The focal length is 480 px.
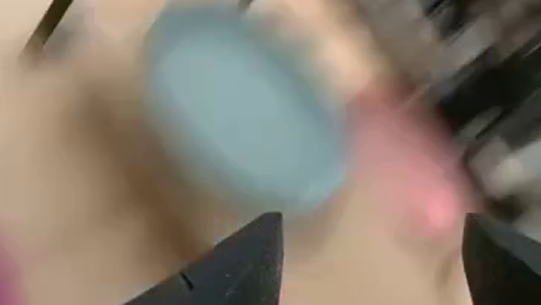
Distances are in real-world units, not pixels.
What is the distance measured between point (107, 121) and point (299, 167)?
0.134m

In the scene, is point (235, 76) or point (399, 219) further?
point (399, 219)

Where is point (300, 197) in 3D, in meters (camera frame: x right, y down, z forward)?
(0.022, 0.031, 0.339)

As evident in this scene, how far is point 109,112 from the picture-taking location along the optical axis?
33.8 centimetres

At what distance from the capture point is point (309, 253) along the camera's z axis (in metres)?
0.394

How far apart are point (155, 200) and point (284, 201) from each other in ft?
0.276

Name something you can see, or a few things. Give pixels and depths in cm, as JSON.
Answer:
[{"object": "teal plate", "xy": [247, 124], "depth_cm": 34.8}]

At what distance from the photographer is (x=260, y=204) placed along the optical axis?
322 millimetres

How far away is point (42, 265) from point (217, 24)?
204mm

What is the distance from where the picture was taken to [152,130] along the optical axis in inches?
11.91

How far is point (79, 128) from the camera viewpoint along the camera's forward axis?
1.051 ft

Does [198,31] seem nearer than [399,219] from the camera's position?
Yes

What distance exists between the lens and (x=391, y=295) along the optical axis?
0.434m

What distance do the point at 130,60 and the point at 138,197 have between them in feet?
0.284

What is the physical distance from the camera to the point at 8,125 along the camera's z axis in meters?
0.295

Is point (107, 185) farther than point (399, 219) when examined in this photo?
No

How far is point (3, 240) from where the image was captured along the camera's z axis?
0.268 meters

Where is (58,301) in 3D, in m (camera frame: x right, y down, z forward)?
(-0.110, 0.078, 0.270)
